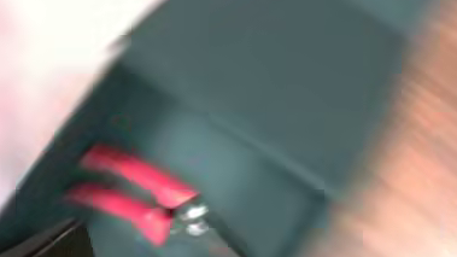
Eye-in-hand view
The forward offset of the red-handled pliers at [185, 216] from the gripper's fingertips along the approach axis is 18.9cm.
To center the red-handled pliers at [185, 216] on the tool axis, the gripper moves 8.4cm left and 16.1cm down.
